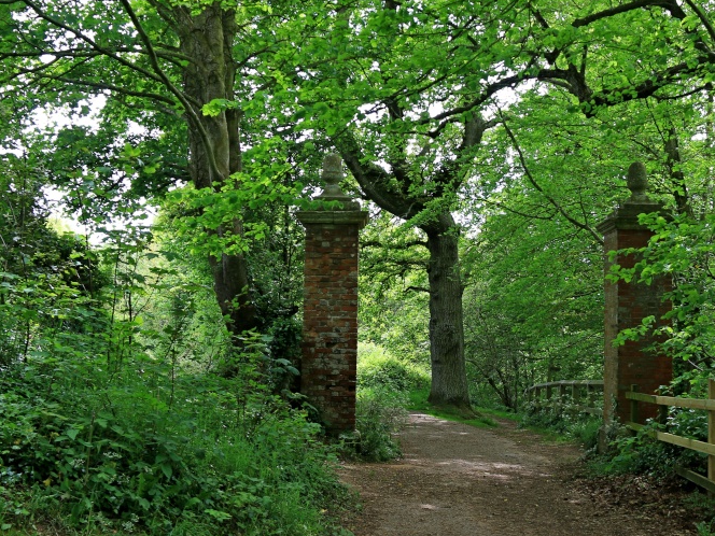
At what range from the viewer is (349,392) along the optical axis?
35.5 feet

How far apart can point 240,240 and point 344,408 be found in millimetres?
2870

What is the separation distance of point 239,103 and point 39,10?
8.62 ft

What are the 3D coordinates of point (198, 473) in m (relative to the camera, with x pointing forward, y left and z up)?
(5.65, 1.18, -1.53)

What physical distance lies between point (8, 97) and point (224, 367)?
23.7ft

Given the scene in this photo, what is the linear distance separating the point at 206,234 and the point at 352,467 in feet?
12.2

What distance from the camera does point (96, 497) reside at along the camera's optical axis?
15.5ft

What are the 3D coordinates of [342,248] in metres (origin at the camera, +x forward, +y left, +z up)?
(11.00, 0.21, 0.30)

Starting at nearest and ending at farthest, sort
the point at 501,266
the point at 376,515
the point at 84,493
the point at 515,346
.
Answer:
the point at 84,493 → the point at 376,515 → the point at 501,266 → the point at 515,346

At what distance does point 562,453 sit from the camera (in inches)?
487

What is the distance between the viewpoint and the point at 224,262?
37.4 ft

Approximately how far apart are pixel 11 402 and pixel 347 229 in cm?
638

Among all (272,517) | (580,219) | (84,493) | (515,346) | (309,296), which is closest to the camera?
(84,493)

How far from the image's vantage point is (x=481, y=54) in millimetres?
6866

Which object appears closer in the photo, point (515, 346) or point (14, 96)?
point (14, 96)

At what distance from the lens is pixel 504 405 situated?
26.7 metres

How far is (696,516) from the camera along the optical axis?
6703 millimetres

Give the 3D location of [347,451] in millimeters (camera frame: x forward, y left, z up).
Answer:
(10647, 135, -2620)

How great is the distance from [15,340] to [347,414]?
18.8 feet

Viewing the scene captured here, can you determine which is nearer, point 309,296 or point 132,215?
point 132,215

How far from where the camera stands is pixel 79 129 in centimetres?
1475

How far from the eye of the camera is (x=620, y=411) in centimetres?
990

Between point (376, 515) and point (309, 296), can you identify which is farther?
point (309, 296)
